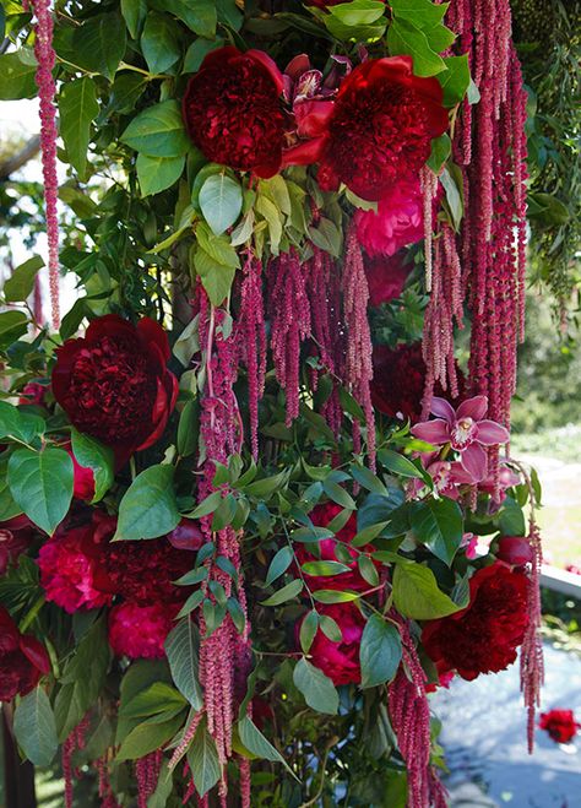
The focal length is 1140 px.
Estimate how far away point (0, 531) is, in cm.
110.6
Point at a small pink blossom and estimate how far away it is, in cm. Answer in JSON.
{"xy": [463, 432], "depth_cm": 109.3}
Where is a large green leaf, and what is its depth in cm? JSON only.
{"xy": [77, 119], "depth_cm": 98.4}
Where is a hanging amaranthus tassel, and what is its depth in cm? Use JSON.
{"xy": [359, 341], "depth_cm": 104.1}
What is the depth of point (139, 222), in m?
1.097
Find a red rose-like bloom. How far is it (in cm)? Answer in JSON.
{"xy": [117, 383], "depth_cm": 101.9}
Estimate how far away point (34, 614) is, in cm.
111.0
